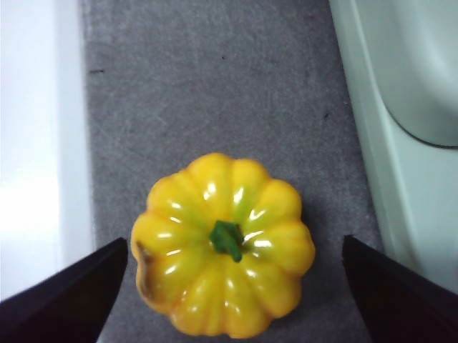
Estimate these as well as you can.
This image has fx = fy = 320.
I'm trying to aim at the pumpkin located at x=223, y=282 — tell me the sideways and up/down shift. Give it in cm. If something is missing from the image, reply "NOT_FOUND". left by 0.5 cm; down by 0.5 cm
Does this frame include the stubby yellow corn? nope
